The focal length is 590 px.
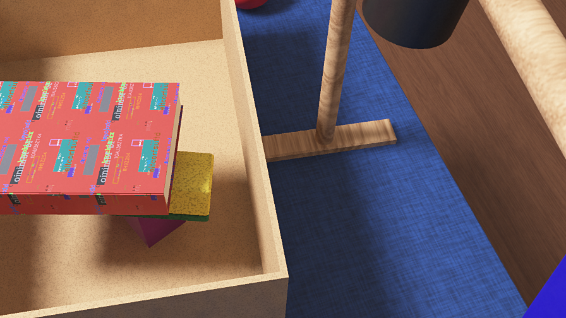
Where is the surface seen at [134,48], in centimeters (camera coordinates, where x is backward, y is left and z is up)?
(-73.1, 18.4, 13.7)

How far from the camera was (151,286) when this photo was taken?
0.561m

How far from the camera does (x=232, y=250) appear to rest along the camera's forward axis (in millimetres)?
584

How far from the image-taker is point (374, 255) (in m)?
0.588

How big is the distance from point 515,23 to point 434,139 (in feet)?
4.447

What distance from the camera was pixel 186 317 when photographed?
42.1 centimetres

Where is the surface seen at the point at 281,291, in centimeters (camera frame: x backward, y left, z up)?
(-41.3, 0.1, -9.3)

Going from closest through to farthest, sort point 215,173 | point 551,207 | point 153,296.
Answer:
point 153,296, point 215,173, point 551,207

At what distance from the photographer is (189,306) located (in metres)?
0.405

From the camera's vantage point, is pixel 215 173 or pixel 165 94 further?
pixel 215 173

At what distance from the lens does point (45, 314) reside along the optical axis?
1.228ft

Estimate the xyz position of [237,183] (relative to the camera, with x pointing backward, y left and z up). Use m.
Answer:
(-0.627, 0.049, -0.026)

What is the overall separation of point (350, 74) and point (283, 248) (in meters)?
0.248

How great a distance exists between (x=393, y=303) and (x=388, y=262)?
0.136 ft

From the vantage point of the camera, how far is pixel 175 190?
48.7cm

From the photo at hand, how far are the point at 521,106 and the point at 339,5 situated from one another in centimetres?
128.8

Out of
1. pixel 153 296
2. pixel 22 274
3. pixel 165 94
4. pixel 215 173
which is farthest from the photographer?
pixel 215 173

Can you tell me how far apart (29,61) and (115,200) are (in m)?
0.357

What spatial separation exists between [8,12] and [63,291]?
0.319 meters

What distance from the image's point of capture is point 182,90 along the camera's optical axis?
2.285 feet

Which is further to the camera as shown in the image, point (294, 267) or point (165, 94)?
point (294, 267)

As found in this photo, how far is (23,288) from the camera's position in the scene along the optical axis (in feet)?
1.826

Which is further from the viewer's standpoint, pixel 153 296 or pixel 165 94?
pixel 165 94
